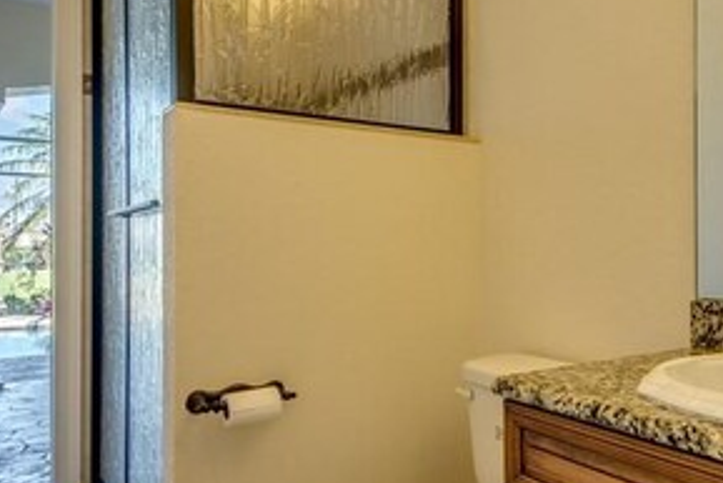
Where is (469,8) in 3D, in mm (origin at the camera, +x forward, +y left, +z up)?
(2049, -336, 706)

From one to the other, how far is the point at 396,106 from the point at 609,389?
1226 mm

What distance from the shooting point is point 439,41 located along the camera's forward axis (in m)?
2.07

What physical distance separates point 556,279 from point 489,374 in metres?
0.30

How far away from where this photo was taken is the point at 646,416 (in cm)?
84

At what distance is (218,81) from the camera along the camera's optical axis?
1.74 m

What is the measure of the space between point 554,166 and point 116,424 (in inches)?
67.9

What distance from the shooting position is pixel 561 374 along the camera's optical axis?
3.71 feet

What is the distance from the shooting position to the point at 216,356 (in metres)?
1.68

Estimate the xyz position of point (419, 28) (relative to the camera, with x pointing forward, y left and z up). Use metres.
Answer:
(2.05, -0.18, 0.64)

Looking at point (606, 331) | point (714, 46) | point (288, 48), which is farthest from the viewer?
point (288, 48)

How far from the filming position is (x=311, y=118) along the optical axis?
1780 mm

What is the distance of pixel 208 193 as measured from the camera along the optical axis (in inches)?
65.1

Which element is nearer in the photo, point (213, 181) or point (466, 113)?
point (213, 181)

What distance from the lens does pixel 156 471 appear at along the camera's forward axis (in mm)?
1953

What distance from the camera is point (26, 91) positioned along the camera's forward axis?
17.7 ft

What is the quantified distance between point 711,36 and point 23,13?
5286 millimetres

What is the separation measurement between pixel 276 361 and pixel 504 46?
3.41ft

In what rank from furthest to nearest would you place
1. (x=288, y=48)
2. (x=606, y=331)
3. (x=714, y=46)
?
(x=288, y=48)
(x=606, y=331)
(x=714, y=46)

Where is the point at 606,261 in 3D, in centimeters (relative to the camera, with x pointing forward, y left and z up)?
(157, -59, -5)

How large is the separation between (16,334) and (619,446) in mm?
7259

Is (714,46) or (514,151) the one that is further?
(514,151)

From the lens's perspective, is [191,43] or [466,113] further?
[466,113]
